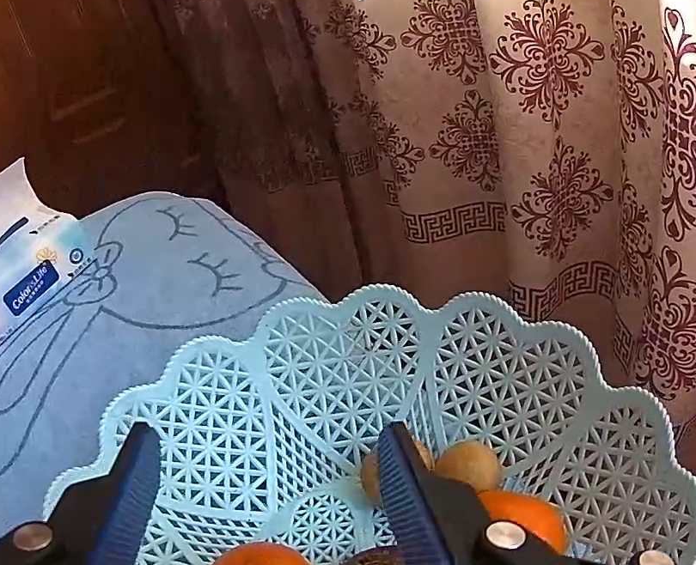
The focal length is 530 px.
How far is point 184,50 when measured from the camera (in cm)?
98.9

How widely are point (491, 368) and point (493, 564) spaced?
13.8 centimetres

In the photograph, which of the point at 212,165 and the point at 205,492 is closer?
the point at 205,492

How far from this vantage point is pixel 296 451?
216 mm

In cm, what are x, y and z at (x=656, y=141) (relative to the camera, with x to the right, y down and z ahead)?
(25.7, -11.5, 37.1)

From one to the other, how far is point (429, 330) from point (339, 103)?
0.83 meters

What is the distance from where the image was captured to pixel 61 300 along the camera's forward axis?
359mm

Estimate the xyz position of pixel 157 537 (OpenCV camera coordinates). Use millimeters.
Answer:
(-70, 97, 175)

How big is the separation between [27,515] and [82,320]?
0.15 metres

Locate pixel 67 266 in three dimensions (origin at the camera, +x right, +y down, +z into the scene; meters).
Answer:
(-0.217, -0.014, 0.371)

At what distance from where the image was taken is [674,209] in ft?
1.00

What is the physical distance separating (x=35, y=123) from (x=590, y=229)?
123.1 cm

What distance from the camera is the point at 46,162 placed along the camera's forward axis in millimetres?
1163

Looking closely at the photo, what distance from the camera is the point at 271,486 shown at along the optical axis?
0.674ft

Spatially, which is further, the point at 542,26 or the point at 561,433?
the point at 542,26

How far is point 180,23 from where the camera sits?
0.94 meters

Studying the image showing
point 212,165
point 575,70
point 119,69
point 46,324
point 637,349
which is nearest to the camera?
point 46,324

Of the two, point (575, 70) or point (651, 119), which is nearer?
point (651, 119)

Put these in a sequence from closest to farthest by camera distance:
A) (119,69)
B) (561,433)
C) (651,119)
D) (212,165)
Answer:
(561,433)
(651,119)
(119,69)
(212,165)

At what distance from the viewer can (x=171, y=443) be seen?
0.642 feet

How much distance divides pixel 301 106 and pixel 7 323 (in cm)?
73.2

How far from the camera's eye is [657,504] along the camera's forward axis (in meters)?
0.14

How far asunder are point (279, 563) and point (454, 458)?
73mm
